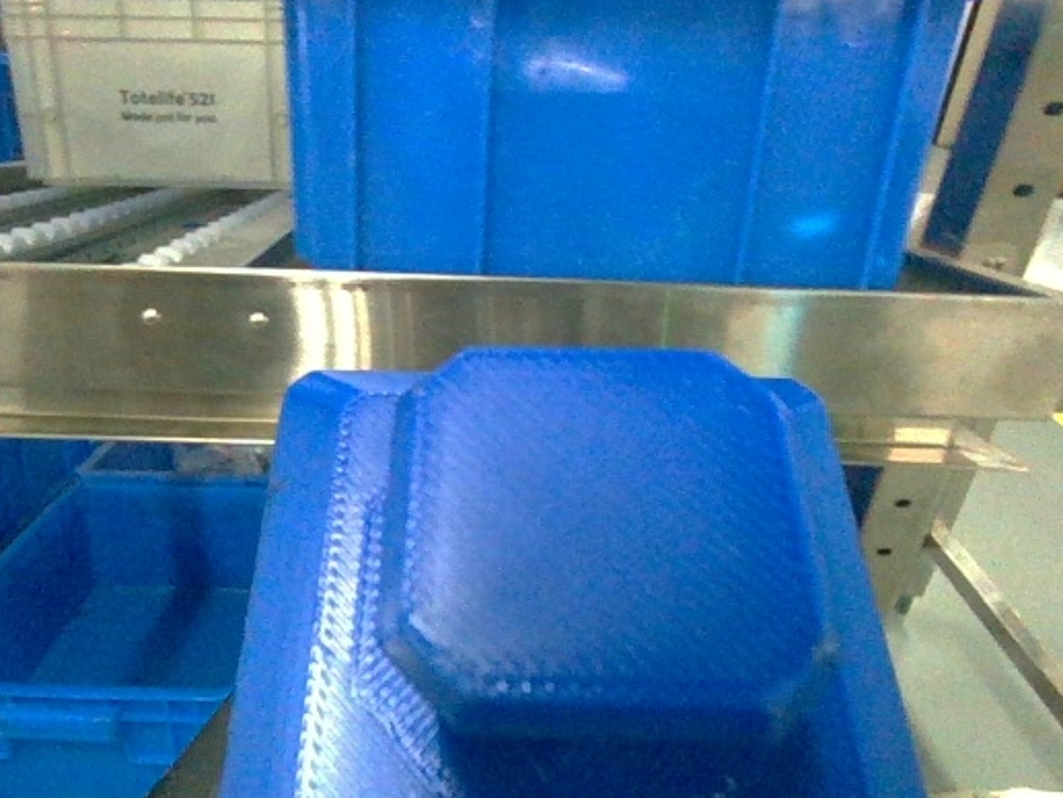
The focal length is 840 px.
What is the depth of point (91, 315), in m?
0.44
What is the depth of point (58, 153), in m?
1.04
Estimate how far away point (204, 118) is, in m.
1.03
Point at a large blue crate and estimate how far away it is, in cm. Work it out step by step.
Position in the image: (543, 105)
Opposite edges: (291, 94), (934, 118)
Size in the image = √((934 − 291)² + (118 − 94)²) = 643 px
Actual size ≈ 31.9 cm
Depth = focal length × actual size ÷ size in the image = 840 × 31.9 ÷ 643 = 41.7 cm
